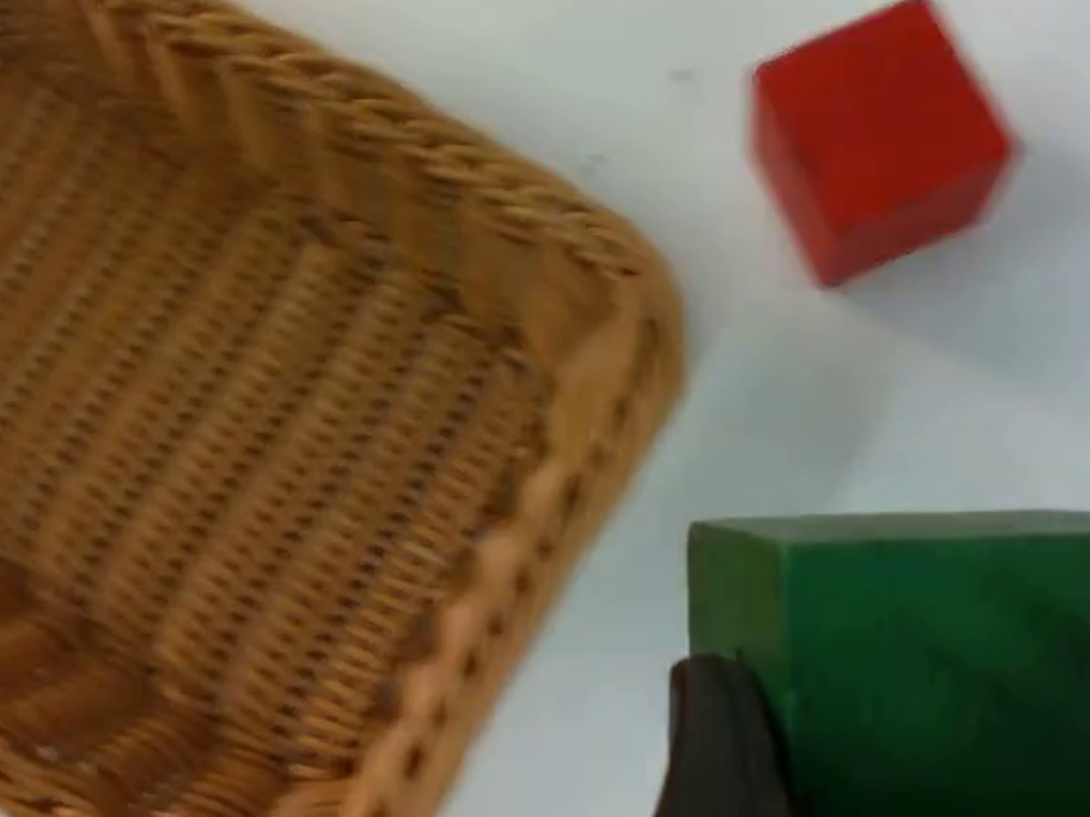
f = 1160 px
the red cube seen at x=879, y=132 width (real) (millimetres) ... 61
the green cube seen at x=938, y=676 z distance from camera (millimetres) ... 99
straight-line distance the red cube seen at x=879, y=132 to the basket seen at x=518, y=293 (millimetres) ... 99
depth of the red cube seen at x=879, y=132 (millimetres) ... 286
